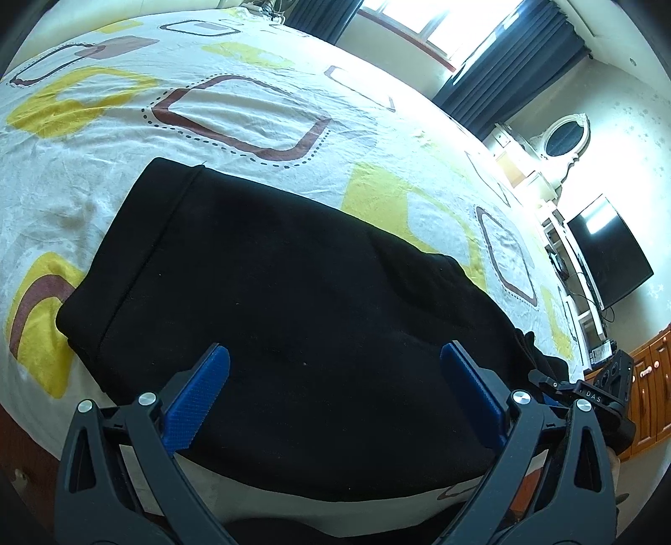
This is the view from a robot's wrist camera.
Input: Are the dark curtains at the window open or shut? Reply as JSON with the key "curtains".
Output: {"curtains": "open"}
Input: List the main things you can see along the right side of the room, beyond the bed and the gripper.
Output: Oval mirror, black screen, white desk, wooden cabinet
Input: how about point 247,476, is it farther than 22 centimetres from the camera
Output: No.
Input: Now find how far point 456,354 is from the patterned bed sheet near 235,109. (Unit: cm)
Output: Approximately 34.3 centimetres.
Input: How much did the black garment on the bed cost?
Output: The photo doesn't show what the garment cost.
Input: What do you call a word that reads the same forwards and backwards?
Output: A palindrome
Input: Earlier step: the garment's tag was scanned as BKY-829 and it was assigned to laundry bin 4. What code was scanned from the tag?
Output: BKY-829
Input: How far off is point 251,361 from point 188,301? (Unit: cm)
Output: Approximately 4.6 centimetres.
Input: depth of the patterned bed sheet near 235,109
(Unit: cm)
Output: Approximately 26.5 centimetres.
